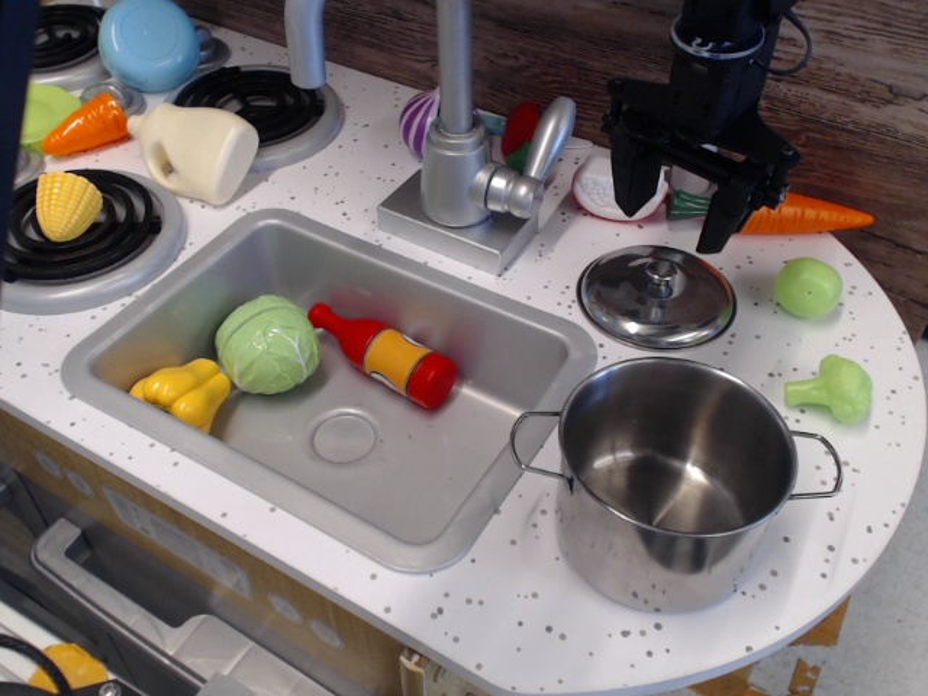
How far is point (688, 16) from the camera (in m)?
0.384
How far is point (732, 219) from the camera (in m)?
0.429
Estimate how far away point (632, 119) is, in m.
0.445
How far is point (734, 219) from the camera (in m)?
0.429
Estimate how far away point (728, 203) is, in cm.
42.4
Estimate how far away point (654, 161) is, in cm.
47.2
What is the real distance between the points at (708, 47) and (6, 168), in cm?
31.3
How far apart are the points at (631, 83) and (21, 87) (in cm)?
35.1
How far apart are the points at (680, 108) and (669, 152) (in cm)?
3.2
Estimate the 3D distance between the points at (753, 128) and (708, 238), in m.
0.058
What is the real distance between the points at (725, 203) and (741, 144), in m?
0.030
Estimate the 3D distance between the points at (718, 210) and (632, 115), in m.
0.065
